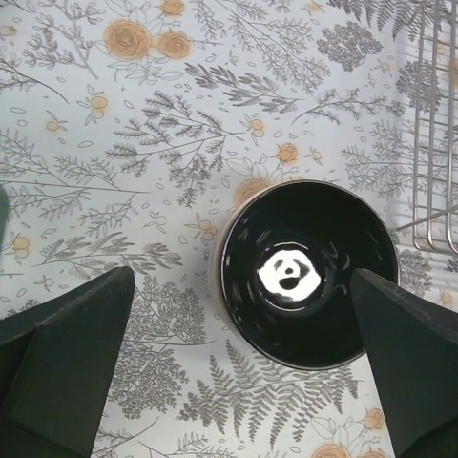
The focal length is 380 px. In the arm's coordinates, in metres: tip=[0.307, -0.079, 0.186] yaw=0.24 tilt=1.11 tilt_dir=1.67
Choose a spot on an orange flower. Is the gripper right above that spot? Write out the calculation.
Orange flower: at (126, 37)
Spot straight below the gripper: (189, 295)
Offset right in the image ≈ -0.066 m
Offset up in the image ≈ 0.224 m
Image right, in the arm's axes = (cos(yaw), sin(yaw)) = (cos(0.24), sin(0.24)) = (0.971, 0.238)
Image up, in the arm's axes = (-sin(yaw), cos(yaw)) = (-0.238, 0.971)
Move = offset right × image right + offset up × image up = -0.066 × (0.971, 0.238) + 0.224 × (-0.238, 0.971) = (-0.117, 0.202) m
Target = tip + move = (0.307, -0.079) + (-0.117, 0.202) = (0.190, 0.123) m
Distance to move = √((-0.117)² + 0.202²) = 0.233 m
Lined up (within 0.02 m)? 0.233 ≥ 0.02, so no
